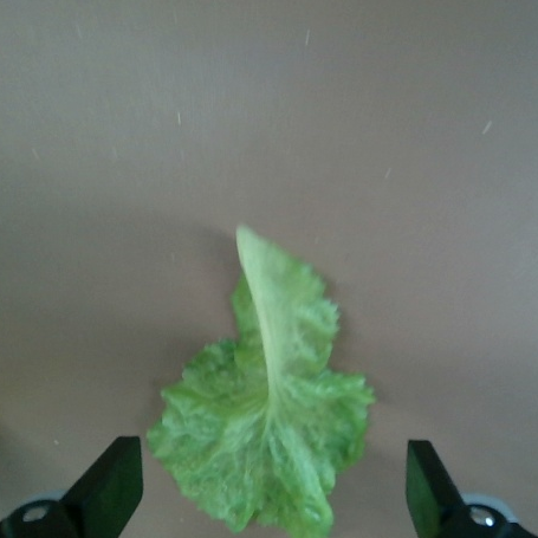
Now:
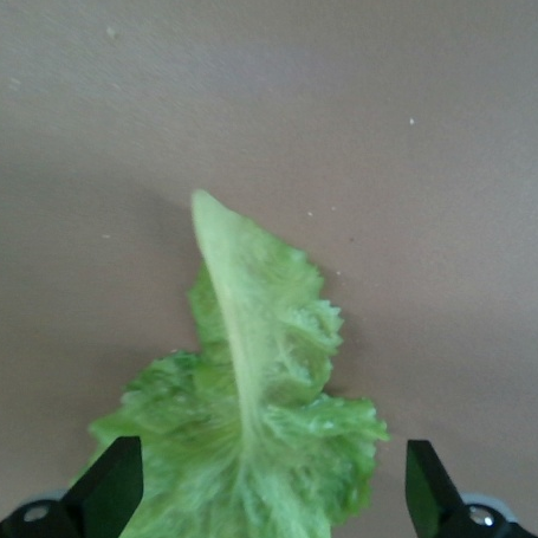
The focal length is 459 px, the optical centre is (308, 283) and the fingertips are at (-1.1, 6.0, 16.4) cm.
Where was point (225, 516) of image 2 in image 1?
[256, 459]
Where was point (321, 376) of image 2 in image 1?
[324, 354]
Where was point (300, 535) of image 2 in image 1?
[311, 472]
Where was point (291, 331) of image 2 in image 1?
[303, 321]
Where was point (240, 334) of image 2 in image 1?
[267, 323]
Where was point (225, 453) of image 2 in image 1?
[256, 410]
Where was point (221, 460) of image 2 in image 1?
[254, 415]
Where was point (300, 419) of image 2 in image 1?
[310, 384]
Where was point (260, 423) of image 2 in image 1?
[282, 387]
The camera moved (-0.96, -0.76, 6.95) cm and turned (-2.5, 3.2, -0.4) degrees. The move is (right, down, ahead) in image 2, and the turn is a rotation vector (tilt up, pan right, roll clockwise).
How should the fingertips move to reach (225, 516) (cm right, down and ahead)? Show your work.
Match in image 1: (256, 459)
Lens distortion: small
With the camera's turn undone = (256, 459) rotated by (2.5, -3.2, 0.4) degrees = (230, 437)
Shift in y = 437 − 516 = -79 px
Pixels from centre = 437 − 283 = 154 px
Depth = (focal length × move down − pixels from centre × move ahead) ÷ shift = (459 × (-0.76) − 154 × 6.95) ÷ (-79) = (-348.84 − 1070.3) ÷ (-79) = -1419.14 ÷ (-79) = 18.0 cm
Right of the camera = (x − centre x) × depth ÷ focal length = (225 − 308) × 18.0 ÷ 459 = -3.3 cm
Down from the camera = (y − centre y) × depth ÷ focal length = (516 − 283) × 18.0 ÷ 459 = 9.1 cm
Offset = (right, down, depth) − fingertips = (-3.3, 9.1, 18.0) − (-1.1, 6.0, 16.4) = (-2.2, 3.1, 1.6) cm
Between the fingers? no
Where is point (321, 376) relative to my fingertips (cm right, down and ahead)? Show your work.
Match in image 1: (324, 354)
Lens distortion: small
With the camera's turn undone = (324, 354) rotated by (2.5, -3.2, 0.4) degrees = (298, 334)
Shift in y = 334 − 376 = -42 px
Pixels from centre = 334 − 283 = 51 px
Depth = (focal length × move down − pixels from centre × move ahead) ÷ shift = (459 × (-0.76) − 51 × 6.95) ÷ (-42) = (-348.84 − 354.45) ÷ (-42) = -703.29 ÷ (-42) = 16.7 cm
Right of the camera = (x − centre x) × depth ÷ focal length = (321 − 308) × 16.7 ÷ 459 = 0.5 cm
Down from the camera = (y − centre y) × depth ÷ focal length = (376 − 283) × 16.7 ÷ 459 = 3.4 cm
Offset = (right, down, depth) − fingertips = (0.5, 3.4, 16.7) − (-1.1, 6.0, 16.4) = (1.6, -2.6, 0.3) cm
Between the fingers? no
